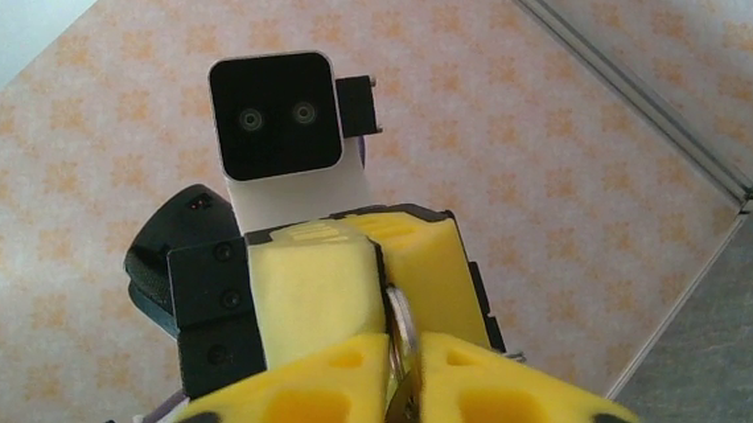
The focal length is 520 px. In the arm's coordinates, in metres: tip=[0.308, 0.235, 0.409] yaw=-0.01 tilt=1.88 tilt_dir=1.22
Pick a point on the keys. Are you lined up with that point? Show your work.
Keys: at (400, 340)
Spot straight below the gripper: (407, 356)
Offset right in the image ≈ 0.002 m
Offset up in the image ≈ -0.002 m
Image right, in the arm's axes = (cos(yaw), sin(yaw)) = (cos(-0.01), sin(-0.01)) = (1.000, -0.010)
Image up, in the arm's axes = (-sin(yaw), cos(yaw)) = (0.010, 1.000)
Move = offset right × image right + offset up × image up = 0.002 × (1.000, -0.010) + (-0.002) × (0.010, 1.000) = (0.002, -0.002) m
Goal = tip + move = (0.308, 0.235) + (0.002, -0.002) = (0.310, 0.233) m
Length of the move = √(0.002² + (-0.002)²) = 0.003 m
Lined up (within 0.02 m)? 0.003 < 0.02, so yes
